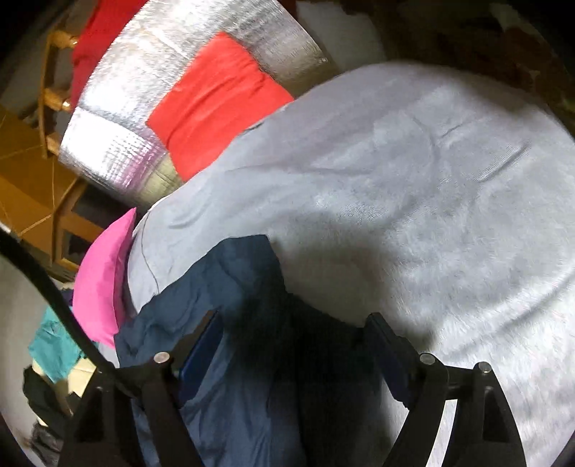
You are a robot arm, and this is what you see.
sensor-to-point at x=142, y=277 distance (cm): 44.9
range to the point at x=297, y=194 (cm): 23.3
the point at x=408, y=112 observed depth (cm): 18.5
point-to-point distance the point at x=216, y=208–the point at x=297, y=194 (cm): 16.7
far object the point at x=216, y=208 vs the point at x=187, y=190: point at x=187, y=190
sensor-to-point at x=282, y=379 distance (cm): 12.3
